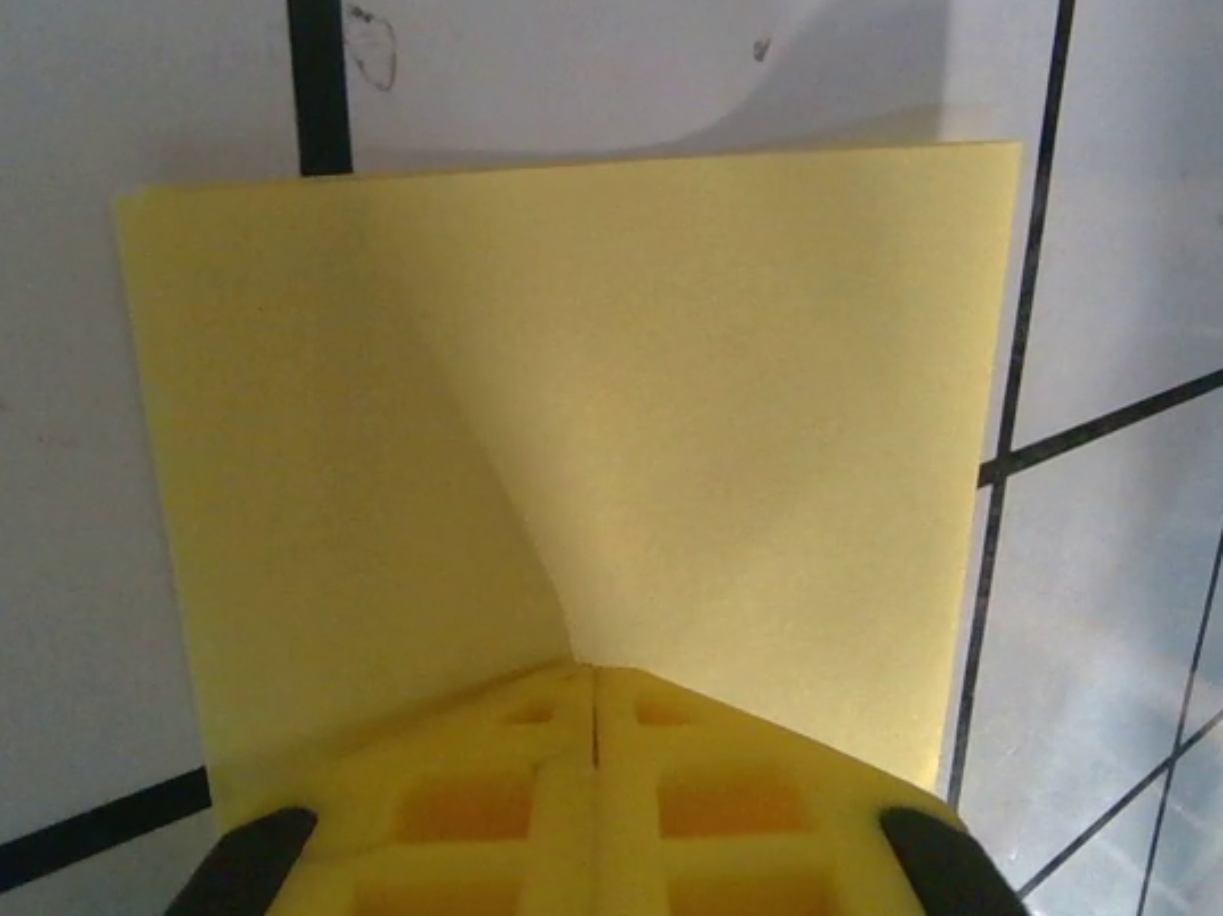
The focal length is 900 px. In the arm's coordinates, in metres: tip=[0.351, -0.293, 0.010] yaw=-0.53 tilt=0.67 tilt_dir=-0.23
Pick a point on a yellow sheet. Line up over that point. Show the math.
Yellow sheet: pixel (627, 413)
Spot straight below the gripper: (582, 711)
Gap right in the picture ≈ 0.003 m
Gap up in the picture ≈ 0.032 m
Picture right, in the arm's axes = (cos(yaw), sin(yaw)) = (cos(-0.53), sin(-0.53)) = (0.863, -0.506)
Picture up, in the arm's axes = (-sin(yaw), cos(yaw)) = (0.506, 0.863)
Move = gap right · picture right + gap up · picture up = 0.003 · (0.863, -0.506) + 0.032 · (0.506, 0.863) = (0.019, 0.026) m
New position = tip + move = (0.351, -0.293) + (0.019, 0.026) = (0.370, -0.267) m
Length of the move = √(0.019² + 0.026²) = 0.032 m
Lined up before moving (within 0.02 m)? 0.032 ≥ 0.02, so no
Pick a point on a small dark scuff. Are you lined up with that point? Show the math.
Small dark scuff: pixel (370, 30)
Spot straight below the gripper: (582, 711)
Gap right in the picture ≈ -0.020 m
Gap up in the picture ≈ 0.065 m
Picture right, in the arm's axes = (cos(yaw), sin(yaw)) = (cos(-0.53), sin(-0.53)) = (0.863, -0.506)
Picture up, in the arm's axes = (-sin(yaw), cos(yaw)) = (0.506, 0.863)
Move = gap right · picture right + gap up · picture up = -0.020 · (0.863, -0.506) + 0.065 · (0.506, 0.863) = (0.016, 0.066) m
New position = tip + move = (0.351, -0.293) + (0.016, 0.066) = (0.367, -0.227) m
Length of the move = √(0.016² + 0.066²) = 0.068 m
Lined up (within 0.02 m)? 0.068 ≥ 0.02, so no
